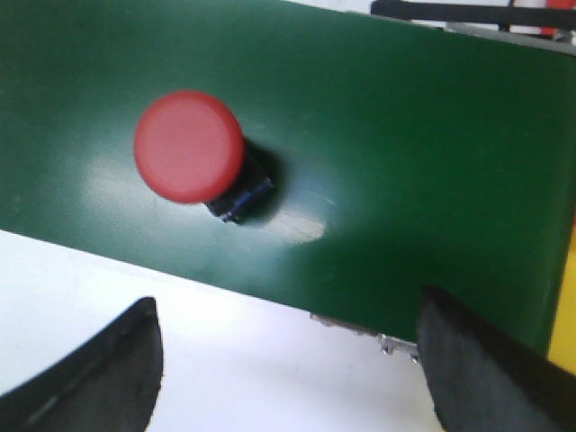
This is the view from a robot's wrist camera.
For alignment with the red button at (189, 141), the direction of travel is left.
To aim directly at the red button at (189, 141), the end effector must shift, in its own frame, up.
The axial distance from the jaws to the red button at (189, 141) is 4.7 centimetres.
